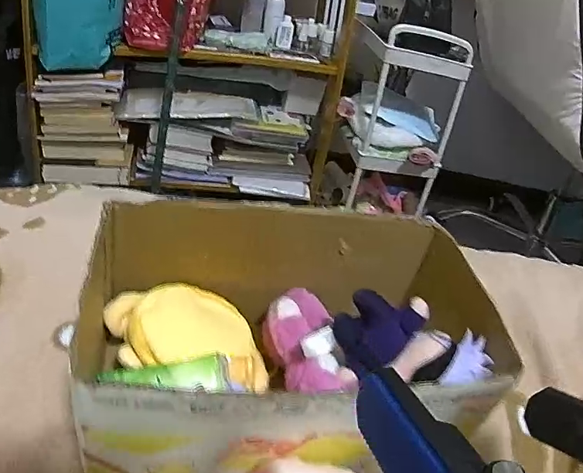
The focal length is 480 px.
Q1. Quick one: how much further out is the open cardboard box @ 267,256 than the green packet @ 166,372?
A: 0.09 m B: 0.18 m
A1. A: 0.09 m

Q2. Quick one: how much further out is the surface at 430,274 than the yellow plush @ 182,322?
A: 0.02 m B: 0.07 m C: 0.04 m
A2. B: 0.07 m

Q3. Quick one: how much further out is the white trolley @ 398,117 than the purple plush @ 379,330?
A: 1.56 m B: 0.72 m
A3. B: 0.72 m

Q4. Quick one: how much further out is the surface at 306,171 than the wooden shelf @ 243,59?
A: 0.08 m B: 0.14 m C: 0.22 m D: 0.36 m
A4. C: 0.22 m

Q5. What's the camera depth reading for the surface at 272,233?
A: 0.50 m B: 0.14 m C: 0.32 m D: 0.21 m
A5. C: 0.32 m

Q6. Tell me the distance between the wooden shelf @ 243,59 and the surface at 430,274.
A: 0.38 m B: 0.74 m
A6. B: 0.74 m

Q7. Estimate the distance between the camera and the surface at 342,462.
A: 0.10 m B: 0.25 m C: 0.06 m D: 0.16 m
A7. B: 0.25 m

